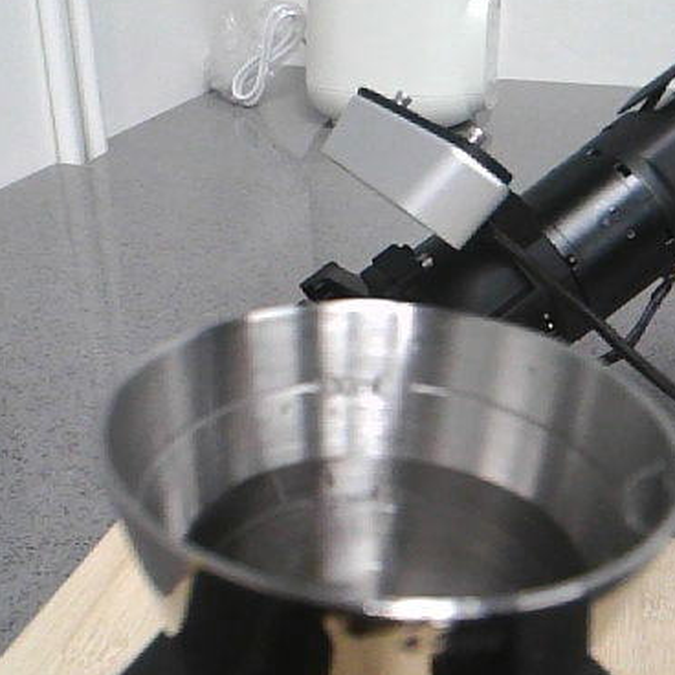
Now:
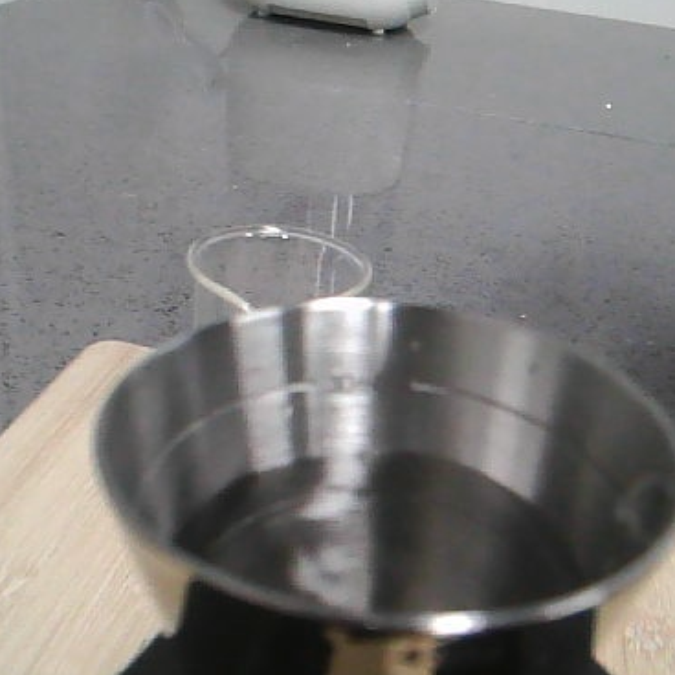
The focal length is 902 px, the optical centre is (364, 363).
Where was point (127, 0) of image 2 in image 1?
[219, 120]
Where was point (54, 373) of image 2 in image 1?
hidden
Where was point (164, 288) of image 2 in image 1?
hidden
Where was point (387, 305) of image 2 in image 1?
moved
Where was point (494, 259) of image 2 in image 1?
hidden
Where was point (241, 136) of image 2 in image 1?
[308, 249]
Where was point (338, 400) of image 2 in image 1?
moved
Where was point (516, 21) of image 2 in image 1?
[575, 101]
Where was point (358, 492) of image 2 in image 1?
moved
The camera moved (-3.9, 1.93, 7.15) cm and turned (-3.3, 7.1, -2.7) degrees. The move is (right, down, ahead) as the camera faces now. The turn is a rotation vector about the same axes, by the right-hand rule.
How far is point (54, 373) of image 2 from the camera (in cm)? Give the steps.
Same point in image 1: hidden, so can't triangulate
Depth: about 32.7 cm
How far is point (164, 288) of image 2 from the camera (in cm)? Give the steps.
Same point in image 1: hidden, so can't triangulate
Depth: about 39.3 cm
